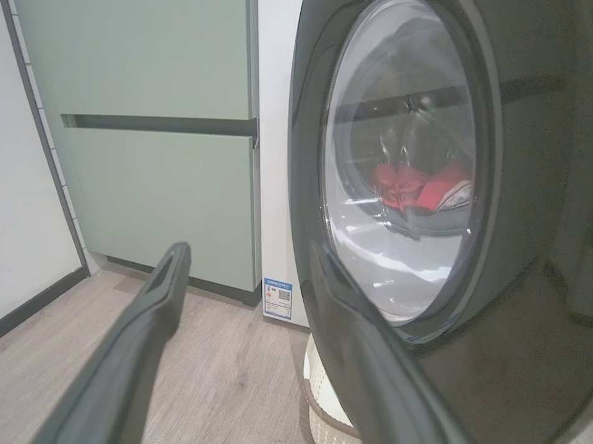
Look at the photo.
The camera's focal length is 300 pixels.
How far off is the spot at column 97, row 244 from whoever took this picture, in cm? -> 89.1
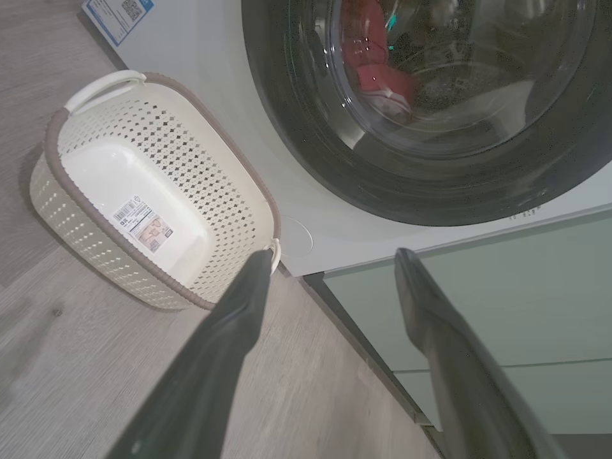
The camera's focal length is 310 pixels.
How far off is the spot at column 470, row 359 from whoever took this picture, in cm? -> 6.1
